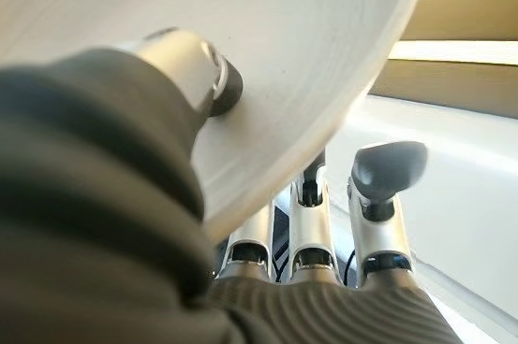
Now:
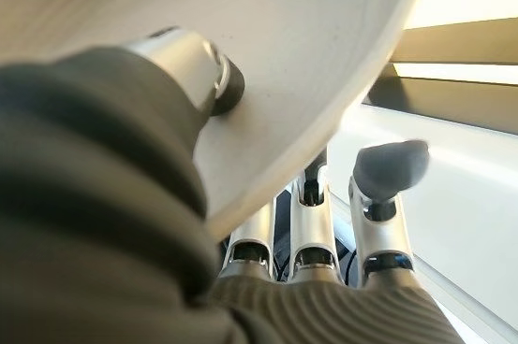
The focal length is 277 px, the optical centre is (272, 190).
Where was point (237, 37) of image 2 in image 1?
[156, 8]
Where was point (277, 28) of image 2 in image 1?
[189, 0]
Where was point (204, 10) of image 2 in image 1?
out of view
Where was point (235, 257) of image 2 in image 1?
on the gripper
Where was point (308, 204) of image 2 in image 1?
on the gripper
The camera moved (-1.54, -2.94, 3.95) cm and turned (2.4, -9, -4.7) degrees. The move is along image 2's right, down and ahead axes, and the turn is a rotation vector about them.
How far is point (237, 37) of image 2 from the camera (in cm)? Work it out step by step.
In image 1: (156, 8)
Lens distortion: small
Without the rotation = (156, 8) rotated by (-2.4, 9, 4.7) degrees = (220, 26)
Disparity in x = 220 − 237 = -17 px
Pixels from centre = 220 − 272 = -52 px
Depth = (focal length × move right − pixels from centre × move ahead) ÷ disparity = (277 × (-1.54) − (-52) × 3.95) ÷ (-17) = (-426.58 − (-205.4)) ÷ (-17) = -221.18 ÷ (-17) = 13.0 cm
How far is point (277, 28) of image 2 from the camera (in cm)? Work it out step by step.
In image 1: (189, 0)
Lens distortion: small
Without the rotation = (189, 0) rotated by (-2.4, 9, 4.7) degrees = (250, 18)
Disparity in x = 250 − 277 = -27 px
Pixels from centre = 250 − 272 = -22 px
Depth = (focal length × move right − pixels from centre × move ahead) ÷ disparity = (277 × (-1.54) − (-22) × 3.95) ÷ (-27) = (-426.58 − (-86.9)) ÷ (-27) = -339.68 ÷ (-27) = 12.6 cm
